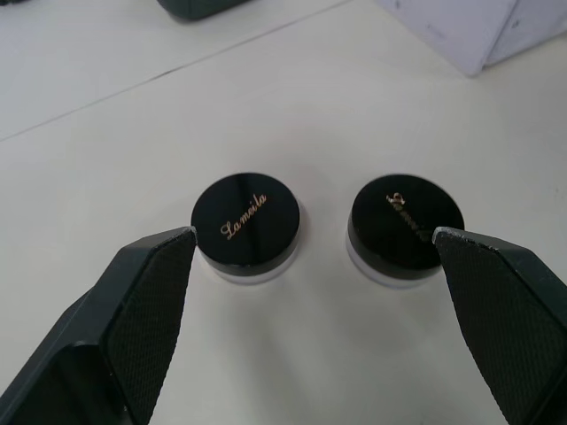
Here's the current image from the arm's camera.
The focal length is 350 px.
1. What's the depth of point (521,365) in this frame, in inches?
2.6 inches
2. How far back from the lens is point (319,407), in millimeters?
133 millimeters
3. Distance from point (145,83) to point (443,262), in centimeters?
24.7 centimeters
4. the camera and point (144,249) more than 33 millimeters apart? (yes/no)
yes
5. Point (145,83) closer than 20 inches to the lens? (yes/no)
yes
